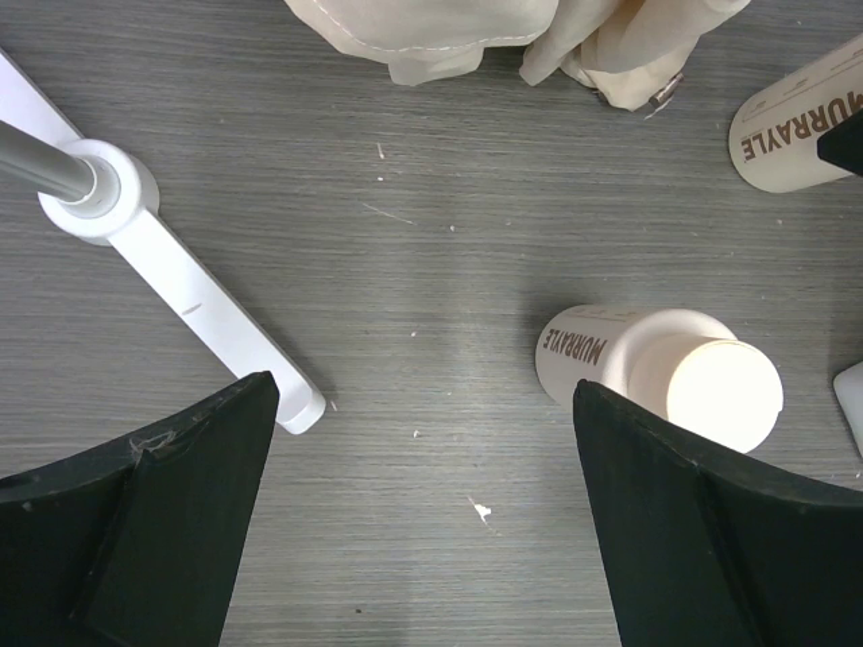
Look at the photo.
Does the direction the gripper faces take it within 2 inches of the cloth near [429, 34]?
No.

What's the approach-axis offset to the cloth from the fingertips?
1.9 inches.

